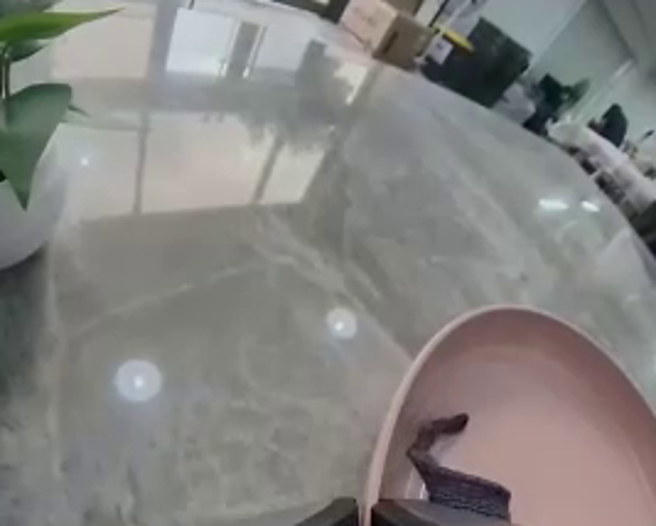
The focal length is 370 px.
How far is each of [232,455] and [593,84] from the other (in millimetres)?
8107

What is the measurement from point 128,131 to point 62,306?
107 mm

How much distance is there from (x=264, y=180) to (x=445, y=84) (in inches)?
160.30

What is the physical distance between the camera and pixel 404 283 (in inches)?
7.70

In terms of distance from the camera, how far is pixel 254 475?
0.10 m

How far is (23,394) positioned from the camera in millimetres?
92

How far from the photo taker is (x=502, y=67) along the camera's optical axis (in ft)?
12.01

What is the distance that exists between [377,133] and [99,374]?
0.27m

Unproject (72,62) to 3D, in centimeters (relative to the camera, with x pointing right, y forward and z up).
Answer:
(-16.1, 20.6, 13.1)

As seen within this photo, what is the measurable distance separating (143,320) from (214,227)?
0.184ft

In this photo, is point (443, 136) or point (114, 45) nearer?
point (114, 45)

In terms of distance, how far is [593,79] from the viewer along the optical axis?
5584 mm

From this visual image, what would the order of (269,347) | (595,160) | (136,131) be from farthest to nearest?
1. (595,160)
2. (136,131)
3. (269,347)

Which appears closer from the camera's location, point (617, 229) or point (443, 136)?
point (443, 136)

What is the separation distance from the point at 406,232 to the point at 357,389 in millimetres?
119

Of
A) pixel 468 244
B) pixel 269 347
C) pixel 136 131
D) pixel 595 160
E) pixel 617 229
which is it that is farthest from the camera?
pixel 595 160

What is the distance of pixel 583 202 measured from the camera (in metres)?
0.54

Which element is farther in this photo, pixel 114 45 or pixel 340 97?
pixel 340 97

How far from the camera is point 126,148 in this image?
0.17m

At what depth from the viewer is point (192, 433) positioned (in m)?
0.11

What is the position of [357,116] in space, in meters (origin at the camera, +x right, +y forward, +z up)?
(0.024, 0.313, 0.125)

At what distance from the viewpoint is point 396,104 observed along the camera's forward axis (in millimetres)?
385

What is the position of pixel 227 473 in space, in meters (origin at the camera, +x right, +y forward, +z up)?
(-0.032, 0.102, -0.063)
